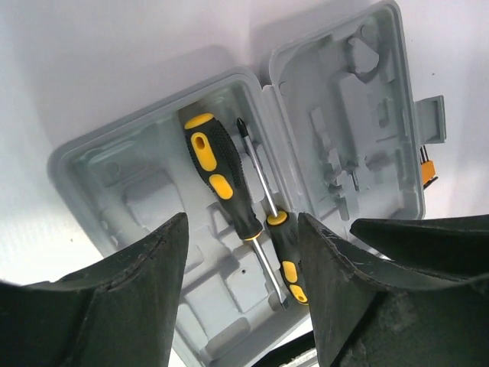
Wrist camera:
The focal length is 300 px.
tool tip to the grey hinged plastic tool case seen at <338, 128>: 13 centimeters
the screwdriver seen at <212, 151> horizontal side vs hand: left
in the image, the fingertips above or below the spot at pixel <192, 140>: below
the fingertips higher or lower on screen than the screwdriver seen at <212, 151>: lower
